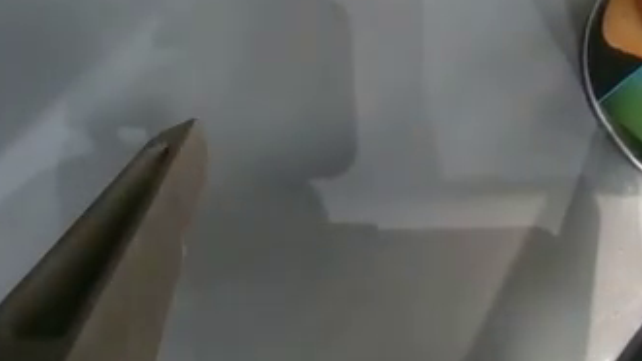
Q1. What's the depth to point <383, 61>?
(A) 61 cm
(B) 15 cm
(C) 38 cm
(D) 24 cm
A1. B

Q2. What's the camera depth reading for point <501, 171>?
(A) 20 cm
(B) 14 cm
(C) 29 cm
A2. B

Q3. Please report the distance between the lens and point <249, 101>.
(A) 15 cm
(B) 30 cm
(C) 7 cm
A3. A

